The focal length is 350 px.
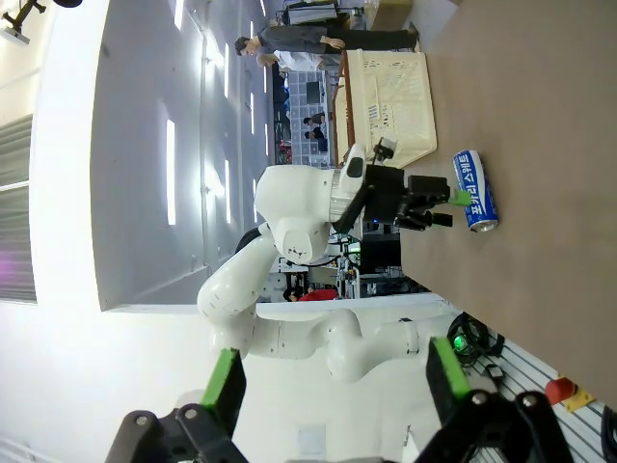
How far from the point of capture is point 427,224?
55.3 cm

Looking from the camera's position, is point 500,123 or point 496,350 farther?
point 496,350

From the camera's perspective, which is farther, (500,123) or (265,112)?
(265,112)

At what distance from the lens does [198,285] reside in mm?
3851

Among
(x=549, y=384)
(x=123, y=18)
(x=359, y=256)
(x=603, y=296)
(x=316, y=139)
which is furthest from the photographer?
(x=316, y=139)

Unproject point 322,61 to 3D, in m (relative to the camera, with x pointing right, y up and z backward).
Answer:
(0.167, 1.838, -3.296)

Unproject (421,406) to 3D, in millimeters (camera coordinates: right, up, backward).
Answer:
(721, -1057, -1912)

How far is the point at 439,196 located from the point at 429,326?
574 millimetres

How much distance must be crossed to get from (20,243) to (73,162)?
34.74 inches

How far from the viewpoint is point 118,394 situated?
200.5 centimetres

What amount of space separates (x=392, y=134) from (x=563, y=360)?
58.4 cm

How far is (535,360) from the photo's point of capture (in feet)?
1.793

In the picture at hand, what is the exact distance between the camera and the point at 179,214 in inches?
135.64

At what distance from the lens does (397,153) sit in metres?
0.800

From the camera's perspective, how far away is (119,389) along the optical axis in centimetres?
200.2

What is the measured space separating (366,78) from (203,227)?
146.79 inches

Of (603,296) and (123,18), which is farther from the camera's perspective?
(123,18)

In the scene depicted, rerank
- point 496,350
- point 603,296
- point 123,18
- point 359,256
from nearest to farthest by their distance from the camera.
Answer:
point 603,296
point 496,350
point 123,18
point 359,256

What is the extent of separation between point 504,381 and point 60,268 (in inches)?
99.35

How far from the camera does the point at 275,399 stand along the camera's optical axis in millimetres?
1947

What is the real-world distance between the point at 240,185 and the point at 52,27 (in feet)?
13.507

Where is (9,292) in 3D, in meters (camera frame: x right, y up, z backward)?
(-2.466, -0.457, -2.089)

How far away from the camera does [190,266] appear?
3698 mm
